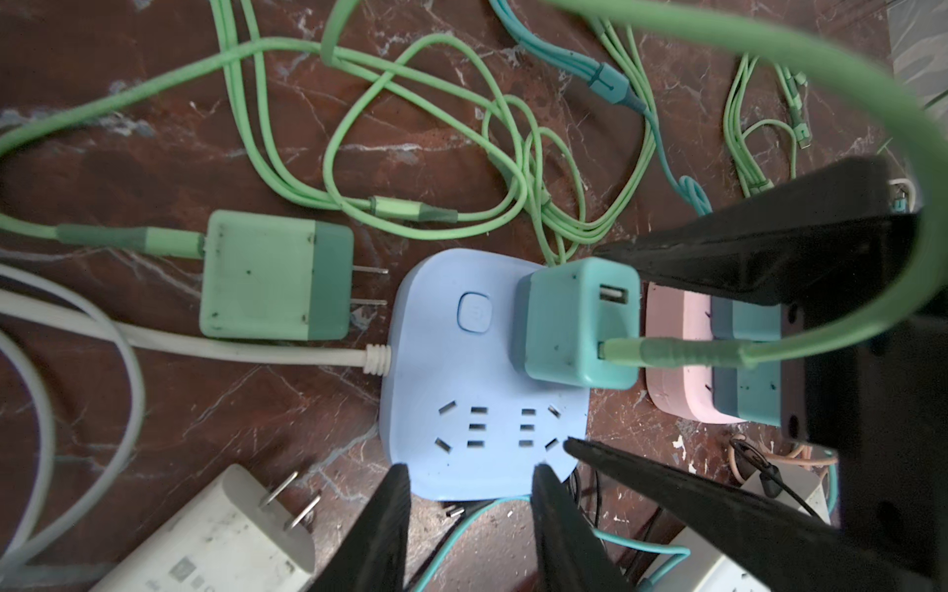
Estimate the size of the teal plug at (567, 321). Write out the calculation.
Actual size ≈ 5.3 cm
Edge pixels: (513, 319), (640, 325)
Size in the image = sqrt((640 - 513)^2 + (325 - 319)^2) = 127 px
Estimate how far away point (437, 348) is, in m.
0.134
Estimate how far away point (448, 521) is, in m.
0.163
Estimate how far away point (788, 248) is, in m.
0.102
